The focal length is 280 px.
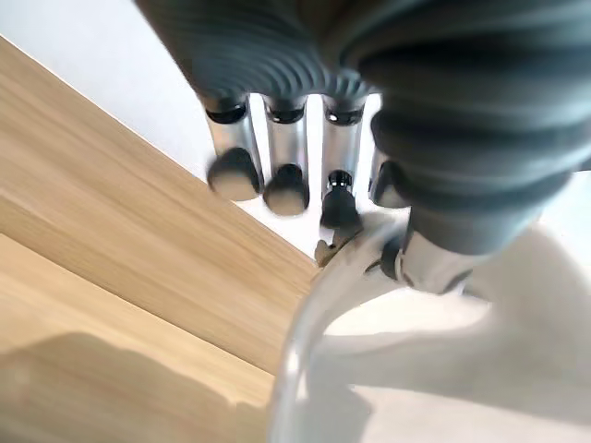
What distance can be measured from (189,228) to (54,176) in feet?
0.163

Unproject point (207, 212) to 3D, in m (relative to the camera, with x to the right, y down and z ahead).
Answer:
(-0.043, -0.008, 0.125)

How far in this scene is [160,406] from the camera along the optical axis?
90mm

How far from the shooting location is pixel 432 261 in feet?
0.240

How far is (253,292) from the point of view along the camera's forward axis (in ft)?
0.433

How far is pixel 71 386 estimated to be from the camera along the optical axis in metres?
0.076

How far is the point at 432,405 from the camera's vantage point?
13.1cm

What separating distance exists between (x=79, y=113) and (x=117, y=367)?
95mm

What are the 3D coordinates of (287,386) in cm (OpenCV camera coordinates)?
(-0.7, 6.5, 11.5)

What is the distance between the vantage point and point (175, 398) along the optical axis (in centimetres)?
9.8

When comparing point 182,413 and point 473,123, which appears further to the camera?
point 182,413

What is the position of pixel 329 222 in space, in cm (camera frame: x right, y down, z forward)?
(1.0, -0.2, 10.3)

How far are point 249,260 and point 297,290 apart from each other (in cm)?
3.0

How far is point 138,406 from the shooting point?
84mm

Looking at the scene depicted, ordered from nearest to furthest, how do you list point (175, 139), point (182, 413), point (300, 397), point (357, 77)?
point (357, 77), point (182, 413), point (300, 397), point (175, 139)

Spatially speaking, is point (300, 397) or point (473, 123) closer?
point (473, 123)

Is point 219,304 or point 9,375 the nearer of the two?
point 9,375

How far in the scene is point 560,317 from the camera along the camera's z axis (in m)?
0.127

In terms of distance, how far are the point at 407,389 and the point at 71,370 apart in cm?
13.1

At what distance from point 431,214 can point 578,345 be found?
0.421 feet

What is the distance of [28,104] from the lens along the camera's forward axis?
0.099 meters

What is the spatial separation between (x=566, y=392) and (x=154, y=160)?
21.0cm

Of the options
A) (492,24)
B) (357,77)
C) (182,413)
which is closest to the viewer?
(492,24)
